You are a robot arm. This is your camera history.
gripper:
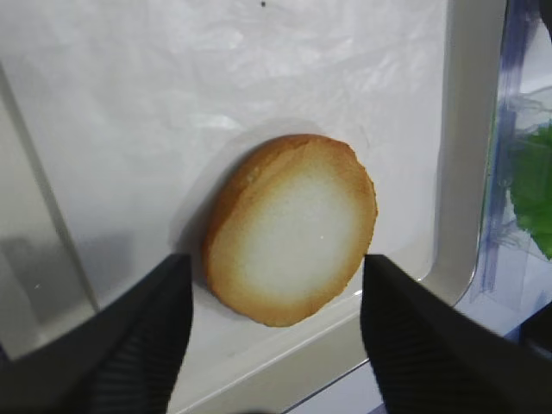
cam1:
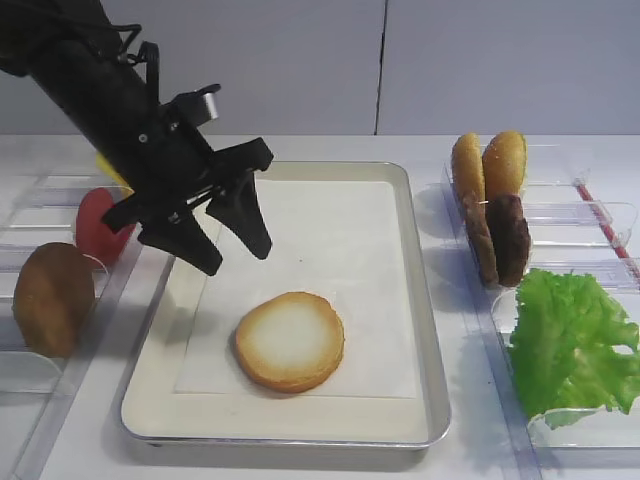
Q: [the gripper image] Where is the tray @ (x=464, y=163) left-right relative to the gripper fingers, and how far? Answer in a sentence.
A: The side offset from the fingertips to the tray @ (x=464, y=163) works out to 0.113 metres to the right.
